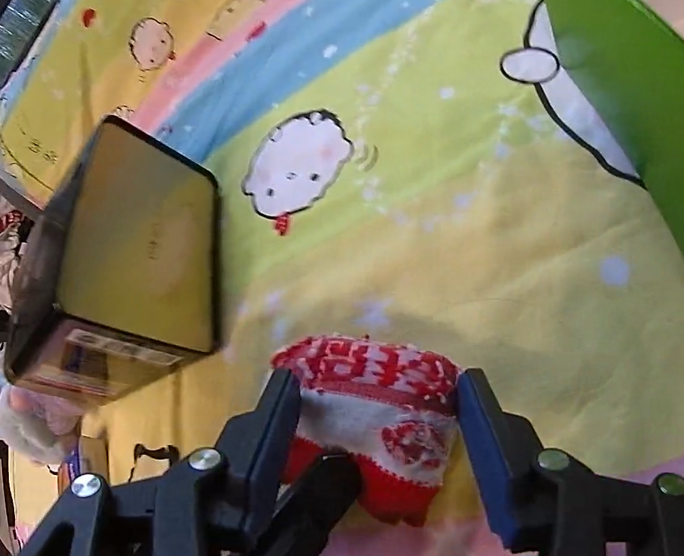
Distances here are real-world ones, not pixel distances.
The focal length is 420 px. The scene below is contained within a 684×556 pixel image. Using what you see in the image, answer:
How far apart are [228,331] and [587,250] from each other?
0.17m

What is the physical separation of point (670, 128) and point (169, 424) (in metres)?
0.27

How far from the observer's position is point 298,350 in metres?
0.14

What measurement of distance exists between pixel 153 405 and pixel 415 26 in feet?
0.92

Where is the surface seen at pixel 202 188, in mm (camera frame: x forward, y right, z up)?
(248, -88, 56)

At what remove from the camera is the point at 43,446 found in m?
0.27

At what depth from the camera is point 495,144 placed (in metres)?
0.15

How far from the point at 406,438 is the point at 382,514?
1.13 inches

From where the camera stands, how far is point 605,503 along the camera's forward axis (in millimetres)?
60

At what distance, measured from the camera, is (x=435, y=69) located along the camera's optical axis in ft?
0.61

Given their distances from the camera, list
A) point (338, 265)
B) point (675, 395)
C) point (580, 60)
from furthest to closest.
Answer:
point (338, 265), point (580, 60), point (675, 395)

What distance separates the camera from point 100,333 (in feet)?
0.53

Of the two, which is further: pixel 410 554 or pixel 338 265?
pixel 338 265

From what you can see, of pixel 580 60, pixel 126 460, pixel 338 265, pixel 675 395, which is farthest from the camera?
pixel 126 460

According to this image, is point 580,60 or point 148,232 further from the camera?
point 148,232

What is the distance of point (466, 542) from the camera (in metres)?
0.11

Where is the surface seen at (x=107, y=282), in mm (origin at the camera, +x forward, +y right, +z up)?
(167, -106, -2)

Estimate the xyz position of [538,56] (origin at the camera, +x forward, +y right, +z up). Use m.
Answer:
(0.155, 0.087, 0.102)

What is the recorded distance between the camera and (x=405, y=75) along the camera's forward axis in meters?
0.20

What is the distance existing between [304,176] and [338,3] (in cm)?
15.8

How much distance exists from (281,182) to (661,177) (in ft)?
0.61

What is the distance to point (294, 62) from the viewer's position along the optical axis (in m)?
0.27

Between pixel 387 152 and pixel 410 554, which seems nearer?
pixel 410 554
